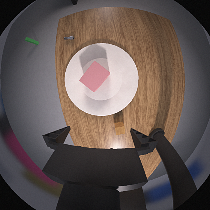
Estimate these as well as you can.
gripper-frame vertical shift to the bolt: 10 inches up
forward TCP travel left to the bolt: 5 inches
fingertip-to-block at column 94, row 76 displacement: 1 inch to the left, then 4 inches up, then 4 inches forward
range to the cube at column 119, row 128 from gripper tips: 6 inches
